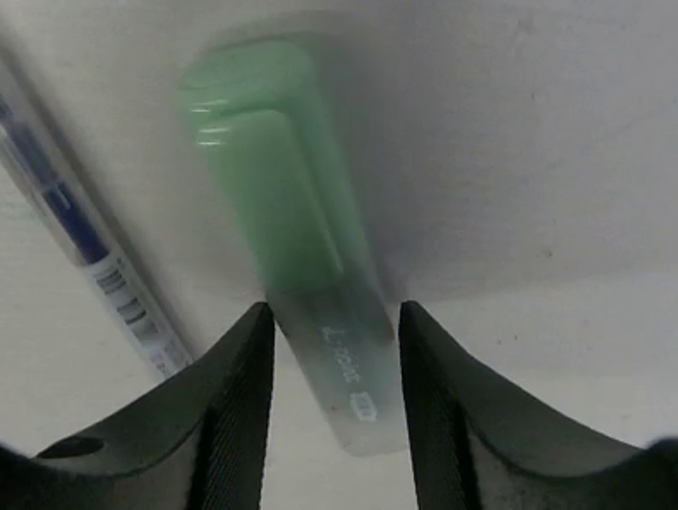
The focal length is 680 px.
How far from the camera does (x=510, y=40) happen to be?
110 millimetres

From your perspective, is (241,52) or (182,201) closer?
(241,52)

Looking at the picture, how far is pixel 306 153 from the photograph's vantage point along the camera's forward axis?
0.11m

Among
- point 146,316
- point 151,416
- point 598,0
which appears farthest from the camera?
point 146,316

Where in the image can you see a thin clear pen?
(55, 194)

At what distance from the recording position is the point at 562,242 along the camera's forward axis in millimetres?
145

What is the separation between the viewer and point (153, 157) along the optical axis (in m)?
0.13

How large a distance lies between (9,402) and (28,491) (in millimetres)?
170

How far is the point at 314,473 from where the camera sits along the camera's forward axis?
0.720 ft

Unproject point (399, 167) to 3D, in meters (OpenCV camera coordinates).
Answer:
(0.012, -0.017, 0.129)

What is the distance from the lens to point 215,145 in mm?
110

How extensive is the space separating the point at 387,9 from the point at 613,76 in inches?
1.65

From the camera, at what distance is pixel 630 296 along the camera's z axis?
0.518 ft

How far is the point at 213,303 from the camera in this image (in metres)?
0.16

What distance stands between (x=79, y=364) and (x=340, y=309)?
8.0 cm

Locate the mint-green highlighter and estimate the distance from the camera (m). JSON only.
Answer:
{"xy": [287, 205], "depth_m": 0.115}

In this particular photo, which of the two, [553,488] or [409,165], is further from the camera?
[409,165]

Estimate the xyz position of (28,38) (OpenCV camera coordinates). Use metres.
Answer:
(-0.051, -0.036, 0.109)

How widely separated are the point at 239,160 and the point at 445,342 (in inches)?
1.81
